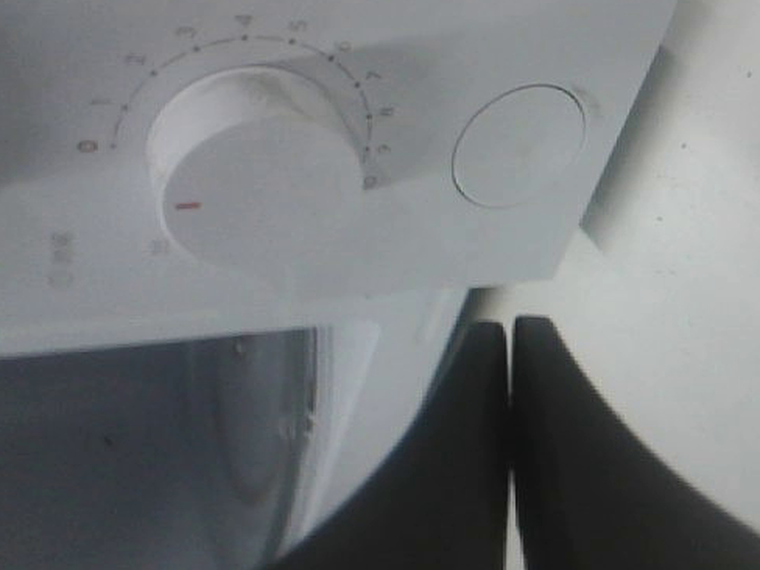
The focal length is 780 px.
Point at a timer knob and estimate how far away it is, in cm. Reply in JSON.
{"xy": [253, 159], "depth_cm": 13.6}
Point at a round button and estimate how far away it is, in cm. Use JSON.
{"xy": [516, 147], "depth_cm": 18.1}
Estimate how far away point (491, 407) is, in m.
0.094
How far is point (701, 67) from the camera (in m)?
0.196
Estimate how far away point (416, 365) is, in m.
0.223
